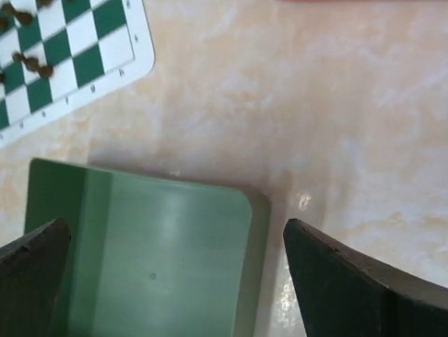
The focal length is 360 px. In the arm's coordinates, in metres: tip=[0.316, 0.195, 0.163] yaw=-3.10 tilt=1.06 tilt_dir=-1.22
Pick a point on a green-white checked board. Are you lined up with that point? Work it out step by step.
Green-white checked board: pixel (92, 36)
Spot straight below the gripper: (254, 223)
Error right in the picture ≈ -0.174 m
Error up in the picture ≈ 0.186 m
Picture right, in the arm's axes = (cos(yaw), sin(yaw)) = (cos(-3.10), sin(-3.10)) = (-0.999, -0.042)
Picture up, in the arm's axes = (-sin(yaw), cos(yaw)) = (0.042, -0.999)
Move = error right × picture right + error up × picture up = -0.174 × (-0.999, -0.042) + 0.186 × (0.042, -0.999) = (0.182, -0.179) m
Goal = tip + move = (0.316, 0.195) + (0.182, -0.179) = (0.498, 0.016) m
Length of the move = √(0.182² + (-0.179)²) = 0.255 m
Lined up (within 0.02 m)? 0.255 ≥ 0.02, so no
